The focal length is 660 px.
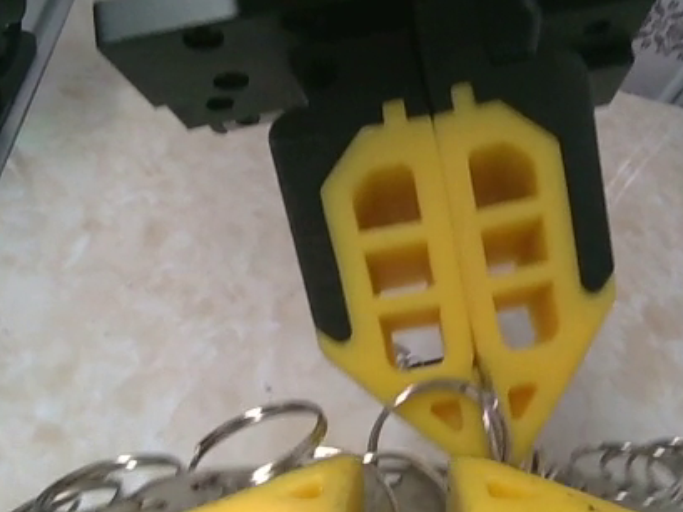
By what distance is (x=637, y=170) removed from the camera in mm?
668

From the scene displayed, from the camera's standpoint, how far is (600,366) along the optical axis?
47.7 cm

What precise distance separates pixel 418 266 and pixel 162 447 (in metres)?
0.28

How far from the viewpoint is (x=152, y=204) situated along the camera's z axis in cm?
45.8

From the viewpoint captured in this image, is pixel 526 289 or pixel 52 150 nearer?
pixel 526 289

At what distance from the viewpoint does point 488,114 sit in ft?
0.33

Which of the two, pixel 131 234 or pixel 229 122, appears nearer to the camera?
pixel 229 122

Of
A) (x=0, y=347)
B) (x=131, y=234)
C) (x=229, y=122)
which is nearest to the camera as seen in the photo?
(x=229, y=122)

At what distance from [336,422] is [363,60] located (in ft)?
1.03

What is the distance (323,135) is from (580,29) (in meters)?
0.06

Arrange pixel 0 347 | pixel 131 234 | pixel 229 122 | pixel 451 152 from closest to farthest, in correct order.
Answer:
1. pixel 451 152
2. pixel 229 122
3. pixel 0 347
4. pixel 131 234

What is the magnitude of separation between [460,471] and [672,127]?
0.79m

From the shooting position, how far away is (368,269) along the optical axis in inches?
4.22

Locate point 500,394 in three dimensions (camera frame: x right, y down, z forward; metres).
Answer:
(0.027, 0.023, 0.108)

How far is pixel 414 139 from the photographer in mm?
103

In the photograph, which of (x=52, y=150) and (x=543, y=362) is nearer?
(x=543, y=362)

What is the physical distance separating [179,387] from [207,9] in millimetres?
304

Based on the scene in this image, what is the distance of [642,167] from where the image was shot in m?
0.67

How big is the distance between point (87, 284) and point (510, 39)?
357 millimetres

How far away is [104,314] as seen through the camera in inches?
15.59

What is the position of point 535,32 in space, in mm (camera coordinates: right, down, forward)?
(30, -35, 100)

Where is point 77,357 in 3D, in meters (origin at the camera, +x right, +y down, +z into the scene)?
(-0.144, 0.056, 0.375)

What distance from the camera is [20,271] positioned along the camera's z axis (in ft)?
1.31
